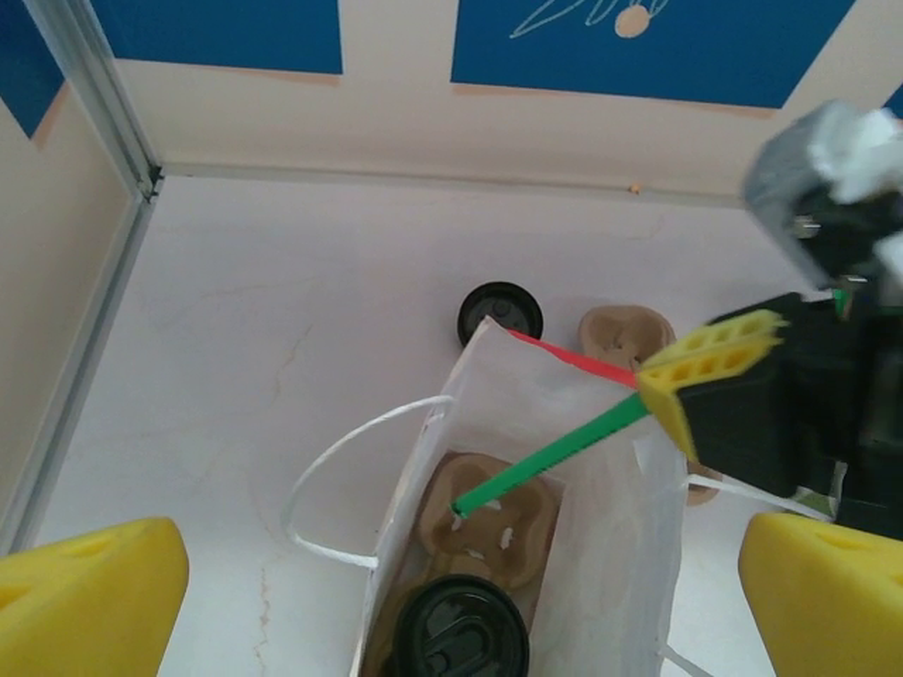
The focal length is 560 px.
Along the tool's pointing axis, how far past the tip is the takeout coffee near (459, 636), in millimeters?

roughly 160 mm

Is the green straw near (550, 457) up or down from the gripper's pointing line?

down

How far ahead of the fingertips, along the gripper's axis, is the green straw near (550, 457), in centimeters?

roughly 17.1 cm

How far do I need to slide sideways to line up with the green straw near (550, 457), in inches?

right 2.0 in

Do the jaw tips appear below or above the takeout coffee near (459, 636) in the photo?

above

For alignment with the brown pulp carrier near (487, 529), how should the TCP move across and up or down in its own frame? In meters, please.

right 0.028 m; down 0.305 m

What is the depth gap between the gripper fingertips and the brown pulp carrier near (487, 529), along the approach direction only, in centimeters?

roughly 31.2 cm

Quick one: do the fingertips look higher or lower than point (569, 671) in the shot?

higher

